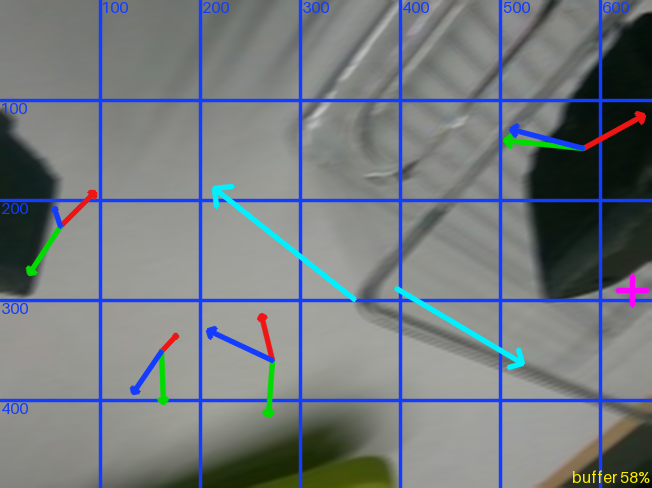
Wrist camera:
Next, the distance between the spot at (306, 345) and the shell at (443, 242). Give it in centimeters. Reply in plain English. roughly 7.3 centimeters
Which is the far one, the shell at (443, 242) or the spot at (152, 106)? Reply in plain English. Probably the shell at (443, 242).
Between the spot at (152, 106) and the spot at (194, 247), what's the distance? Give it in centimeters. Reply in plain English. Just about 5.2 centimeters.
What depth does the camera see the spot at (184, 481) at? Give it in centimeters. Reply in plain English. It's 26.6 centimeters away.
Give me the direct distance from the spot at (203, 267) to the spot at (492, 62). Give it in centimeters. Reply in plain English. Around 11.8 centimeters, point to point.
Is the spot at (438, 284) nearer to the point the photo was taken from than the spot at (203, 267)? nope
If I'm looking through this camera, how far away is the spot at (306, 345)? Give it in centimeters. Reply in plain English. Depth: 23.0 centimeters.
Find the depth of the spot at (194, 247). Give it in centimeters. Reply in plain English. It's about 18.1 centimeters away.
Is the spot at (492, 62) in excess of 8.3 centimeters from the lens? yep
